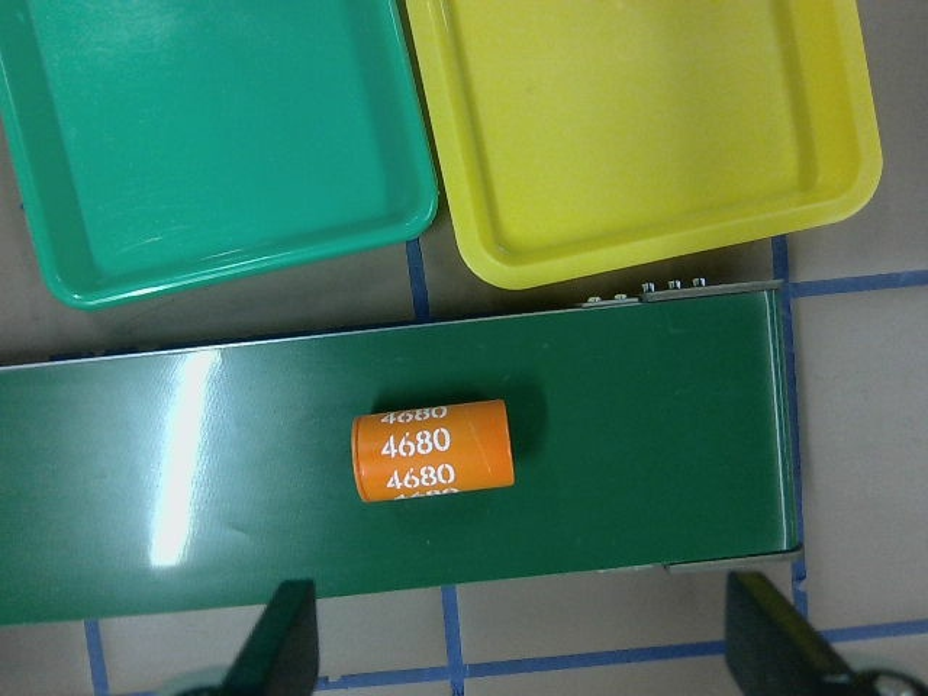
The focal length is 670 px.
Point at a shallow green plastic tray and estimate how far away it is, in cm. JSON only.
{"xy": [205, 141], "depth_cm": 43.2}
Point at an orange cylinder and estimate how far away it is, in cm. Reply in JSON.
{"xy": [437, 450], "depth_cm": 34.5}
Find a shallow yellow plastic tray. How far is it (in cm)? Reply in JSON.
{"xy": [616, 134], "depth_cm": 43.2}
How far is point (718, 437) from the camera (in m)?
0.379
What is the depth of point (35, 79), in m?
0.424
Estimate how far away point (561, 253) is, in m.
0.419
